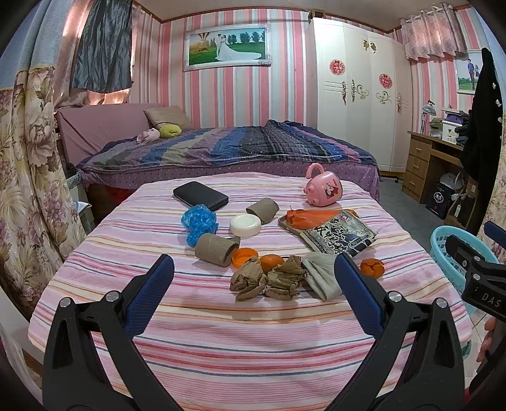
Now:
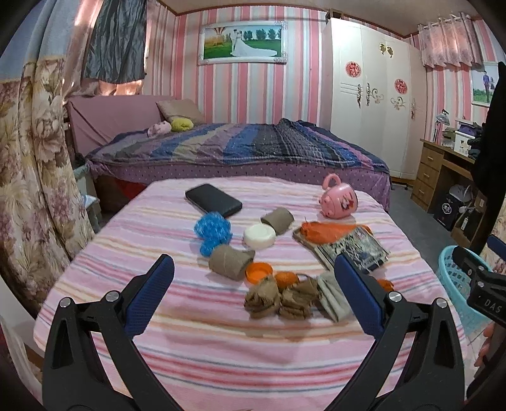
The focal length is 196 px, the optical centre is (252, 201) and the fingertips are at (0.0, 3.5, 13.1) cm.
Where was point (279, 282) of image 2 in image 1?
[264, 264]
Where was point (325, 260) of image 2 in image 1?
[311, 243]
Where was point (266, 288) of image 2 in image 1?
[249, 269]
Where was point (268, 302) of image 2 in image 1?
[253, 282]
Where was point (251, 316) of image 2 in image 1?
[237, 299]
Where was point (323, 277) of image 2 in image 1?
[309, 258]
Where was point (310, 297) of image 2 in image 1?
[296, 277]
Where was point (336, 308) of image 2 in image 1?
[323, 286]
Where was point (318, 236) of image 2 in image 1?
[304, 222]
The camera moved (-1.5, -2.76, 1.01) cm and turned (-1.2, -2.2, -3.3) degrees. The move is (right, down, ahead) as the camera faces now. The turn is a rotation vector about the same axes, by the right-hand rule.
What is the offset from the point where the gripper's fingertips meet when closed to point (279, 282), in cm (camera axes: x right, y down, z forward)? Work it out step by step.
In image 1: (264, 264)
Lens distortion: too large to triangulate
Depth ≈ 25.1 cm
Right of the camera ≈ 3.7 cm
Down from the camera ≈ 11.2 cm
Offset = (right, down, depth) − fingertips = (3.7, 11.2, 25.1) − (0.0, 3.5, 13.1) = (3.7, 7.7, 12.0) cm
Between the fingers? no
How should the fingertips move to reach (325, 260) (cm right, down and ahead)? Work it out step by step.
In image 1: (311, 243)
Lens distortion: too large to triangulate
Depth ≈ 29.5 cm
Right of the camera ≈ 12.0 cm
Down from the camera ≈ 9.7 cm
Offset = (right, down, depth) − fingertips = (12.0, 9.7, 29.5) − (0.0, 3.5, 13.1) = (12.0, 6.2, 16.4) cm
Between the fingers? no
